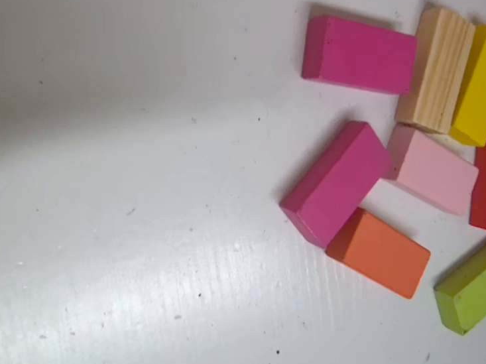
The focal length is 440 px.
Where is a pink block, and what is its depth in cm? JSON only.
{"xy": [351, 164], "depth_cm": 22.5}
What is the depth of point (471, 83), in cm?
25.1
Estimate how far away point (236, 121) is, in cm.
21.3
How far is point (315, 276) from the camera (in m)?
0.24
